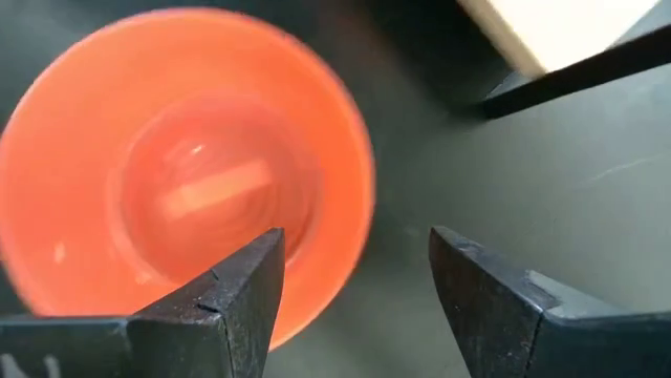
Q: Does the end effector need a leftward or rightward shift to align with the orange bowl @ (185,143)?
A: left
Q: fingertips to the orange bowl, forward component along the gripper's pointing direction only (inches)? Digits only.
A: 2.1
